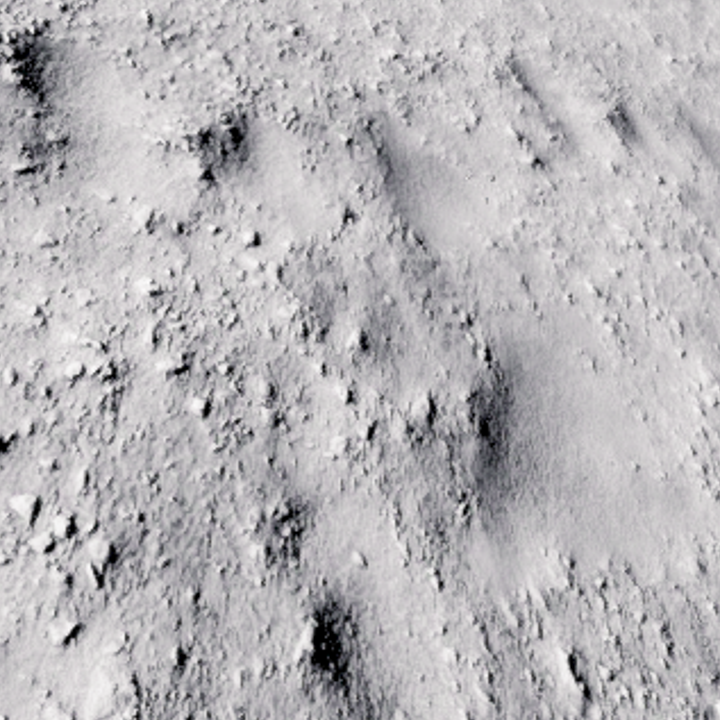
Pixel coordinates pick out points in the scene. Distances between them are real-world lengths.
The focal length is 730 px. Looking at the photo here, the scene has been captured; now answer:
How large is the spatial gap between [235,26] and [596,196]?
293 cm

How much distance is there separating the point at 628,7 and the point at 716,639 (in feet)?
21.8

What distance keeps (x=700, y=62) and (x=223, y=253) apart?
7.00m

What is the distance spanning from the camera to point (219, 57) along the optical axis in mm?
3981

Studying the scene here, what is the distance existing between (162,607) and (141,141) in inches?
81.9

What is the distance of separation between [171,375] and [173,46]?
2.11 meters

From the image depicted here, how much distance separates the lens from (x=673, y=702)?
358 centimetres

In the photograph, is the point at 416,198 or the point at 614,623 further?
the point at 416,198

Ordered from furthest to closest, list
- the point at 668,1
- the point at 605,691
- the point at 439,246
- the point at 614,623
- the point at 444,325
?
the point at 668,1 → the point at 439,246 → the point at 444,325 → the point at 614,623 → the point at 605,691

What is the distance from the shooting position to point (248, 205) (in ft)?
11.5

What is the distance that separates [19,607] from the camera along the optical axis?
7.17ft

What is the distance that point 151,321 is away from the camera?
289cm

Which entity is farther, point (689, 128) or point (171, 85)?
point (689, 128)

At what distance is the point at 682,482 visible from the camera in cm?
442

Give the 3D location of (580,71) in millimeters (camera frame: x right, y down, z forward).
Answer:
(1951, -2620, 6544)

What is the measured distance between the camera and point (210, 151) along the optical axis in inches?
140

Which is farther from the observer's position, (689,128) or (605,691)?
(689,128)

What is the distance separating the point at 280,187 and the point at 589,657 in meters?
2.46

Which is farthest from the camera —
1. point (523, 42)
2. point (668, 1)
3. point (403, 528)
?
point (668, 1)

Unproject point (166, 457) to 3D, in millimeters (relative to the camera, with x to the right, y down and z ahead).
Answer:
(-712, 339, 2669)

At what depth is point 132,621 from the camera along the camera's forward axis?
237 centimetres

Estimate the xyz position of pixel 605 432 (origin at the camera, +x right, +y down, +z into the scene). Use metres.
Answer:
(1.25, 0.33, 4.25)

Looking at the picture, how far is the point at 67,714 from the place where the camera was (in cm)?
216
